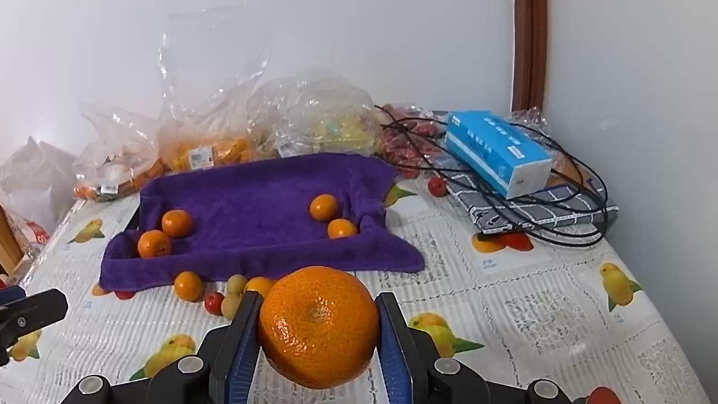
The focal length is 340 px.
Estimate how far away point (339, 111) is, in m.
0.450
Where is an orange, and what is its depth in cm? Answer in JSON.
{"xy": [317, 323], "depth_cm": 9.8}
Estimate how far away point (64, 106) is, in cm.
60.3
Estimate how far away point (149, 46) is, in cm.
55.4
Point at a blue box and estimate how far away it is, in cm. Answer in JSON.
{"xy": [497, 149], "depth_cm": 39.6}
